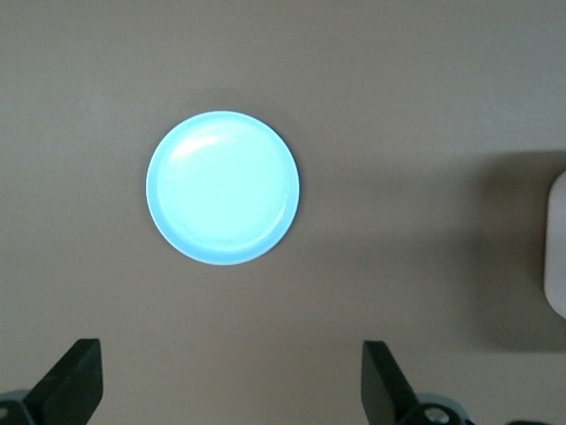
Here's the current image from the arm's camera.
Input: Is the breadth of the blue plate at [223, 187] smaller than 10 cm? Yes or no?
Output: no
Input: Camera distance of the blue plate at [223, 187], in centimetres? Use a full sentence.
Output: In this image, the depth of the blue plate at [223, 187] is roughly 54.8 cm.
